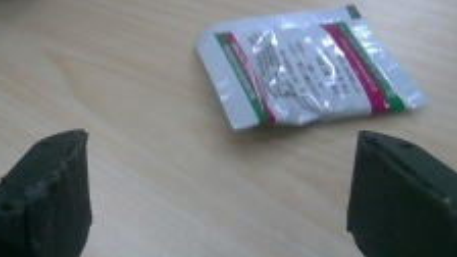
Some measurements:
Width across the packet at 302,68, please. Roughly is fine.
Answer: 8 centimeters
